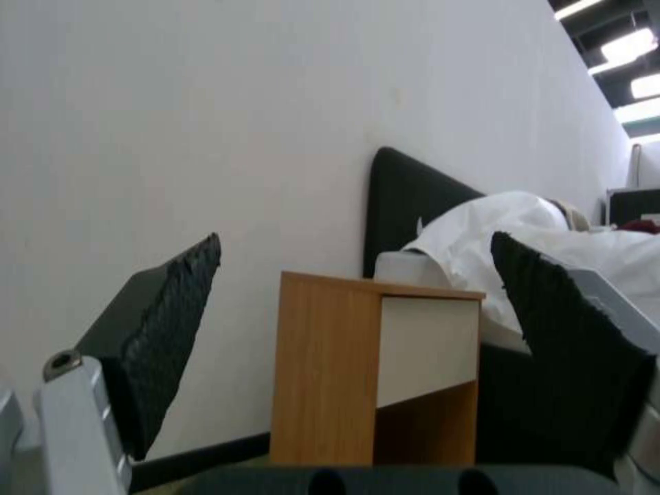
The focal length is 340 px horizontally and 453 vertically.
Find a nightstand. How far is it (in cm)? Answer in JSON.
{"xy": [377, 358], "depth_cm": 55.0}
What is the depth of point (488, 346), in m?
0.83
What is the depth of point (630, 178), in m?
3.38
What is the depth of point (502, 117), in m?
1.80
